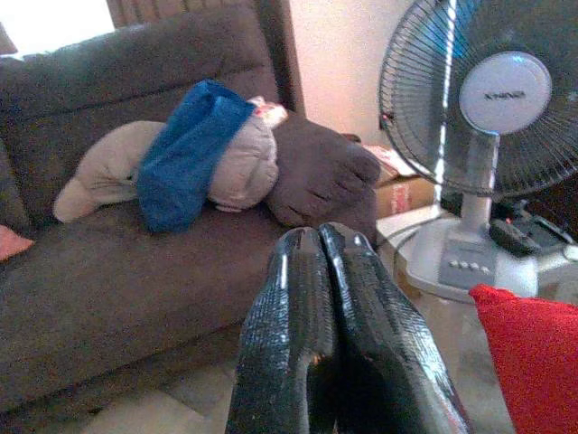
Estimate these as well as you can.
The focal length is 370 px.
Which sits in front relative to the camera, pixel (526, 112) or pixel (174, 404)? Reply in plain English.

The nearer to the camera, of pixel (526, 112) and pixel (174, 404), is pixel (526, 112).

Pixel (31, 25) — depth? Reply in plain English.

From the look of it, pixel (31, 25) is 111.4 cm from the camera.

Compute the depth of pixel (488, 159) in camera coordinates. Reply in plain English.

Pixel (488, 159) lies at roughly 56.5 cm from the camera.

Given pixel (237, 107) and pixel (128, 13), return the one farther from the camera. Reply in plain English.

In terms of distance to the camera, between pixel (237, 107) and pixel (128, 13) the larger belongs to pixel (128, 13).

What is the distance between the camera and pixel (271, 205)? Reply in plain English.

The camera's distance to pixel (271, 205) comes out to 84.7 cm.

